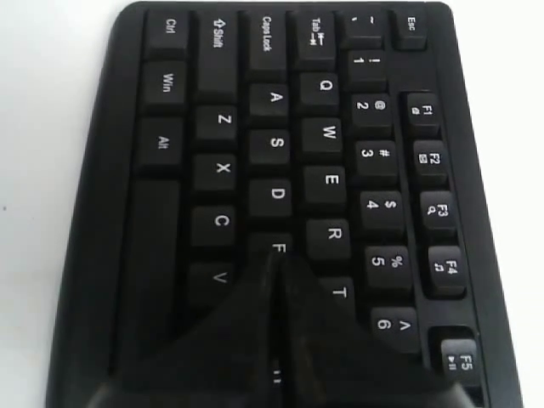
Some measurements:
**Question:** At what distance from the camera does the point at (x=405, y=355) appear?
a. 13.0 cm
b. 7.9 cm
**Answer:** a. 13.0 cm

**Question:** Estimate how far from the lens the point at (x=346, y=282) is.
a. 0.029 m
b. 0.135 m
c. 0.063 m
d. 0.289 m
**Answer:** b. 0.135 m

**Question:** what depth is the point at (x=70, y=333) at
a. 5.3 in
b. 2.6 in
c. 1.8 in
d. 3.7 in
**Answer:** a. 5.3 in

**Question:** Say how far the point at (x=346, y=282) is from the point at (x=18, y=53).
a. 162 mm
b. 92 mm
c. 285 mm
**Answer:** a. 162 mm

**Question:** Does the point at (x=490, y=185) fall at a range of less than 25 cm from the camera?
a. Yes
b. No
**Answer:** a. Yes

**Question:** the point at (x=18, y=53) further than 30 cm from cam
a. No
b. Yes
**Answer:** a. No

